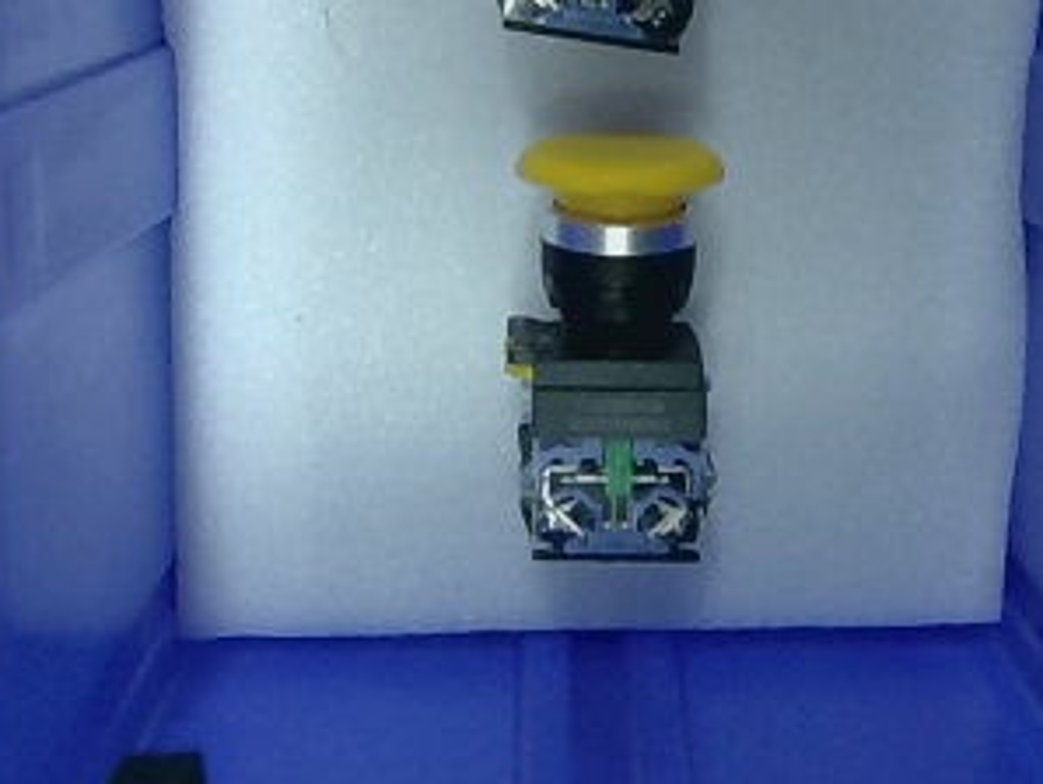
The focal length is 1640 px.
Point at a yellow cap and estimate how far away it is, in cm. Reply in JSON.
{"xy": [607, 176], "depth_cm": 29.6}
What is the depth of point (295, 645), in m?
0.338
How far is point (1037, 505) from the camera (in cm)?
32.0
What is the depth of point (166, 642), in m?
0.329
